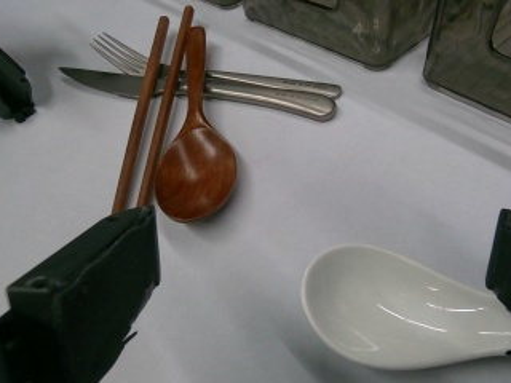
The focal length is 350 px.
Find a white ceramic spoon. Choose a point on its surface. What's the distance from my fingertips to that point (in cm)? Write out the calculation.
Where the fingertips would meet: at (314, 212), depth ≈ 11.2 cm
White ceramic spoon: at (393, 315), depth ≈ 12.2 cm
Ahead = object depth - fingertip depth = 12.2 - 11.2 = 1.0 cm
Right of the fingertips ≈ 2.9 cm
Down from the fingertips ≈ 3.7 cm
Distance = √(ahead² + right² + down²) = √(1.0² + 2.9² + 3.7²) = 4.8 cm
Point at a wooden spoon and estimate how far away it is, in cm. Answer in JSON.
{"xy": [197, 171], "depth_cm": 17.1}
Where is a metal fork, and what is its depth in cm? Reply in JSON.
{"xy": [126, 59], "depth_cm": 28.4}
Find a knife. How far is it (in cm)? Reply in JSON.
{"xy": [312, 106], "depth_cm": 20.6}
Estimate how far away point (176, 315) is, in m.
0.14
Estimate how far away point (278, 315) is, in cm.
13.5
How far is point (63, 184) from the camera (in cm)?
20.2
